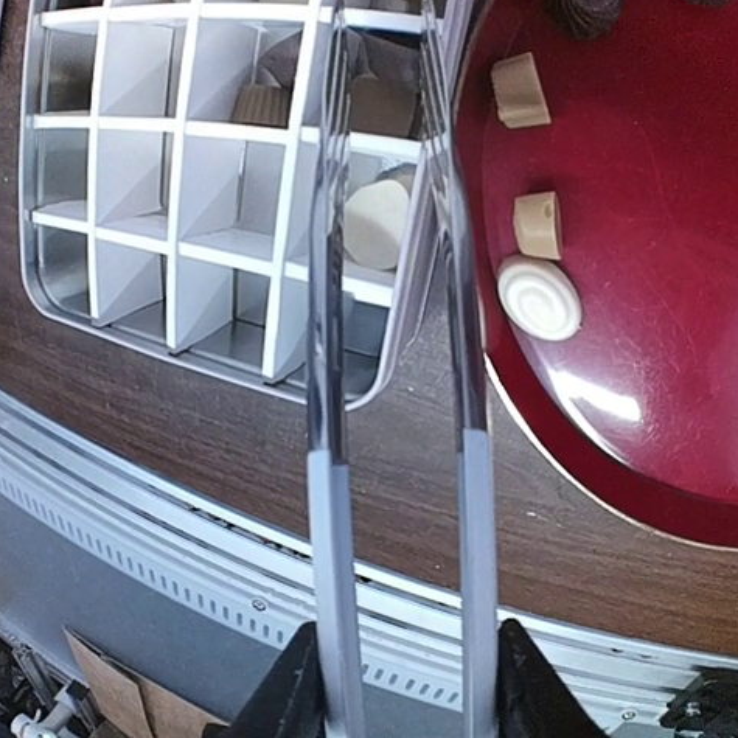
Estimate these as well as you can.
Prompt: If this photo were flipped top-to-bottom, on which side would the red plate @ (713, 154) appear, left or right?
a. right b. left
Response: a

Prompt: If the camera had to face the white divided box @ (134, 76) squarely, which way would it rotate, left or right?
a. right b. left
Response: b

